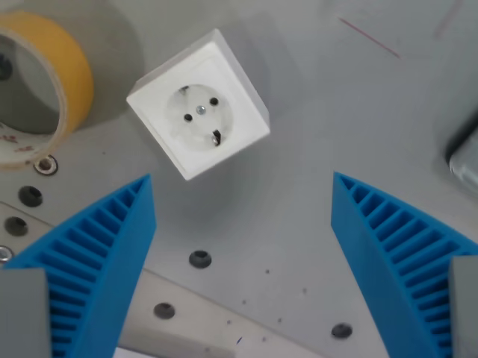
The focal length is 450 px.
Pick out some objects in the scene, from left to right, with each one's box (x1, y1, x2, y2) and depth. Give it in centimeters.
1. yellow tape roll: [0, 11, 94, 169], 26.3 cm
2. white power socket: [127, 30, 270, 180], 27.5 cm

